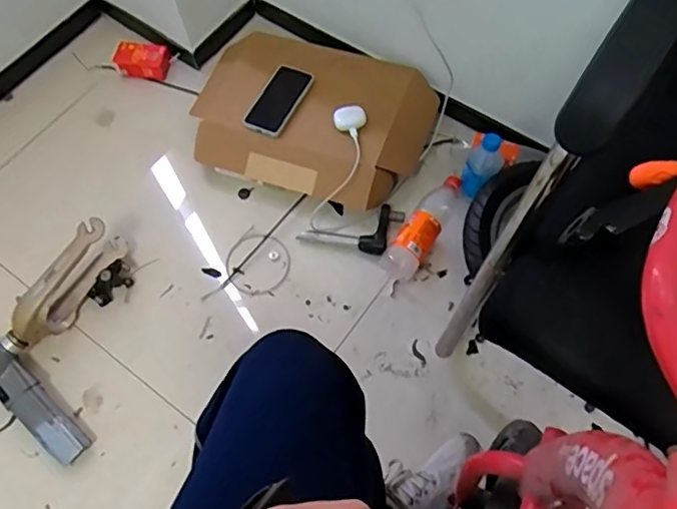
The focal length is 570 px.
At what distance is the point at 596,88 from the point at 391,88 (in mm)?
736

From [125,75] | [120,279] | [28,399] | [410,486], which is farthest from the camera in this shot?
[125,75]

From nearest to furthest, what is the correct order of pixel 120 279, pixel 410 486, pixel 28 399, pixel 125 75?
pixel 410 486 → pixel 28 399 → pixel 120 279 → pixel 125 75

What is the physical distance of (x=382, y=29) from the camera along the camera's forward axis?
1582 mm

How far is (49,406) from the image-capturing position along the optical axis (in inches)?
37.90

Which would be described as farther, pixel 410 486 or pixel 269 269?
pixel 269 269

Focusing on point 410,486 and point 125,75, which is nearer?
point 410,486

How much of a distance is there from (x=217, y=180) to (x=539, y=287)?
0.773 metres

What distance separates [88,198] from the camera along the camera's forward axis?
1.520 meters

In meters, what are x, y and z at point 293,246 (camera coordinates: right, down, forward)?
(-0.085, -0.014, 1.084)

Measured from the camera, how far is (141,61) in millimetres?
1263

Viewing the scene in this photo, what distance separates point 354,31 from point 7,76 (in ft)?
2.845

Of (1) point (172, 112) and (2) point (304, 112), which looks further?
(1) point (172, 112)

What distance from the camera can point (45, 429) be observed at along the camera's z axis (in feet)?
3.053

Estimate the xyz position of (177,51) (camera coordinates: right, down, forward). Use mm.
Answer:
(-357, -451, 1260)

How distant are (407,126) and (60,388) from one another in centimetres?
78.9

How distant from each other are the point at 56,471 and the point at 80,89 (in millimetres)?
776

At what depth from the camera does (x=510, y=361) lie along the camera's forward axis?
969 millimetres

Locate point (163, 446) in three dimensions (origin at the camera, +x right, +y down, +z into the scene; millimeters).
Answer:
(-293, 321, 949)

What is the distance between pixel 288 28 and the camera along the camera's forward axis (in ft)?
4.689

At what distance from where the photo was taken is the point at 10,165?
47.49 inches

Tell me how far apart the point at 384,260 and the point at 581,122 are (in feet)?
1.928

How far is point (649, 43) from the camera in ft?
1.356
